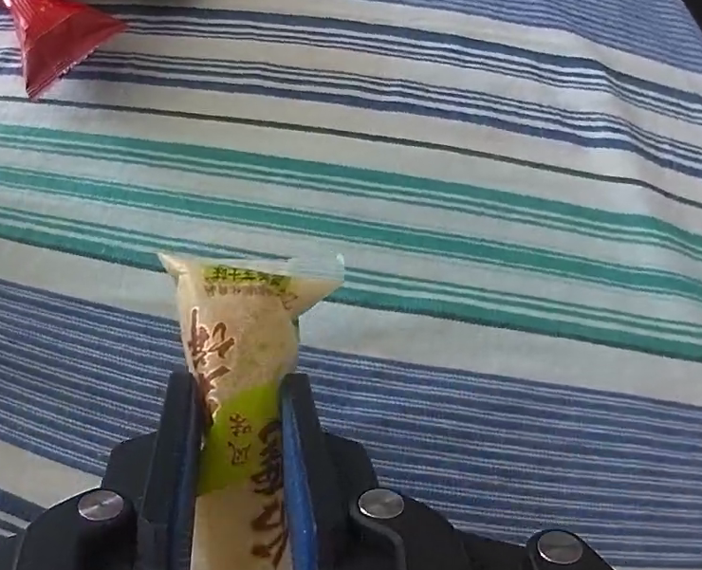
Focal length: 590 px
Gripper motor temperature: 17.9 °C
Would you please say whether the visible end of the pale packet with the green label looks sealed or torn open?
The visible end of the packet looks sealed.
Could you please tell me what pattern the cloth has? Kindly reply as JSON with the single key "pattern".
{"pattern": "stripes"}
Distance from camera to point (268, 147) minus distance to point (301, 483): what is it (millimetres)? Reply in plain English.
Something like 99 mm.
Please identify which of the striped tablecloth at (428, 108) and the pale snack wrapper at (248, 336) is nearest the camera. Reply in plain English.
The pale snack wrapper sits closer.
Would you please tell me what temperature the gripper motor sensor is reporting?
17.9 °C
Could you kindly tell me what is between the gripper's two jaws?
A pale packet with Chinese writing
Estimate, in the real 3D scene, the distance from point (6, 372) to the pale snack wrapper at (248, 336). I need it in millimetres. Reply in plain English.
Straight line: 88 mm.
